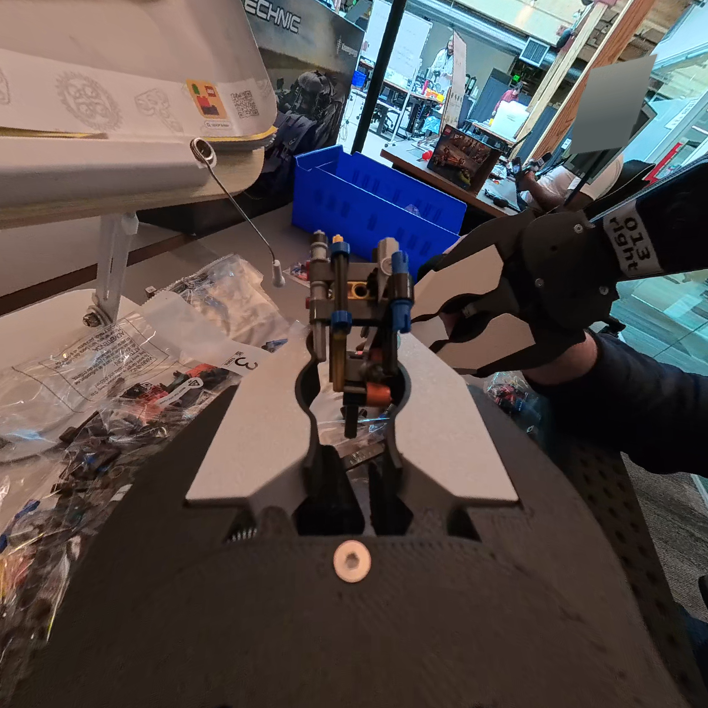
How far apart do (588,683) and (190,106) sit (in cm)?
23.1

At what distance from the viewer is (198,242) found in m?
0.395

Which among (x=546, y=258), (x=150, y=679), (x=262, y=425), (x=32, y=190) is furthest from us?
(x=546, y=258)

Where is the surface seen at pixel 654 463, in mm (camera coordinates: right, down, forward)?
(335, 123, 330)

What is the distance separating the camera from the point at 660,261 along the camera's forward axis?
148 millimetres

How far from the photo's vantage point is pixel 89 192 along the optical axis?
123 millimetres

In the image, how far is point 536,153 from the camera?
3117 mm

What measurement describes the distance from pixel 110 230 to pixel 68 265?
0.611 ft

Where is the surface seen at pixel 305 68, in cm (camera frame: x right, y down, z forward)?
(-6.8, -40.0, 42.1)

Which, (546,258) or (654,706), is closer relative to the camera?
(654,706)

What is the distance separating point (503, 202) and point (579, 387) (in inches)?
59.99

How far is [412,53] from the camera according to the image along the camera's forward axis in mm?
4213

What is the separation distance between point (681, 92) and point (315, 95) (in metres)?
5.945

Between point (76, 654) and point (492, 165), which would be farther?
point (492, 165)

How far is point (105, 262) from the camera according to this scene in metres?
0.199

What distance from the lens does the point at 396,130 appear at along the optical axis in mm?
4946

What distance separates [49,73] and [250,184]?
9.7 centimetres

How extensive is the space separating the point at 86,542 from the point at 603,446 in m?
0.463

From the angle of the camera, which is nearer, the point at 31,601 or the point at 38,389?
the point at 31,601

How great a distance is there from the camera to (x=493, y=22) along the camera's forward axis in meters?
4.821

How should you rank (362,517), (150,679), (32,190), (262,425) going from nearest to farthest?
(150,679)
(262,425)
(32,190)
(362,517)

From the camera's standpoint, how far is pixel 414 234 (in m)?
0.452

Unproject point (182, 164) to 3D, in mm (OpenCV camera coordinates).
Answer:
(-79, -88, 139)
